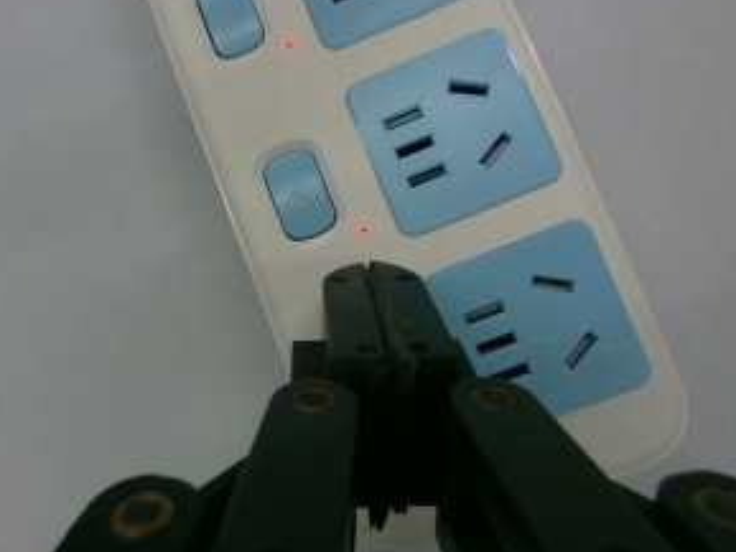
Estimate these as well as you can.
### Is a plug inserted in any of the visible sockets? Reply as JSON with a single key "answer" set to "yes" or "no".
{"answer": "no"}

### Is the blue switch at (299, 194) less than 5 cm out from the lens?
no

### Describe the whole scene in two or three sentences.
A white power strip with blue socket panels and blue switches lies diagonally on a plain, light grey surface. Small red lights glow beside the switches. A dark gripper with closed jaws reaches in from the bottom of the view and covers part of the strip.

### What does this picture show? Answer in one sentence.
A dark robotic gripper with its jaws closed is positioned over a white power strip with blue sockets and switches.

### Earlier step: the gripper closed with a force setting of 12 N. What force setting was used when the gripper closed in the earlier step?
12 N

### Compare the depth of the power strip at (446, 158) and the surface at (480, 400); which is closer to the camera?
the surface at (480, 400)

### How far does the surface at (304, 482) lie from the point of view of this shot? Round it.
6 cm

